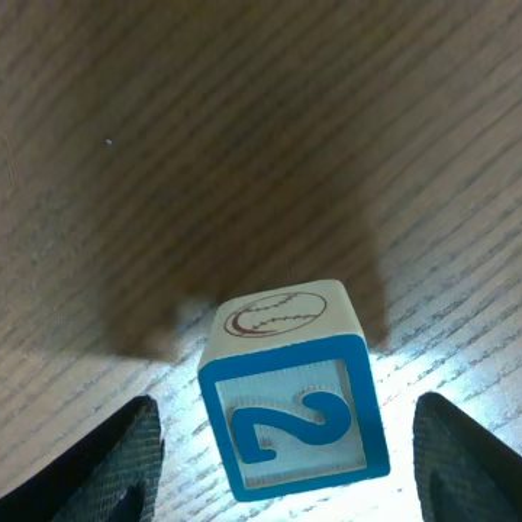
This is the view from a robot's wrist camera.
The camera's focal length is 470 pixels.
Q1. How wide does the hand have to open to take the block?
a) 1.7 cm
b) 7.9 cm
c) 4.8 cm
d) 2.9 cm
A1. d

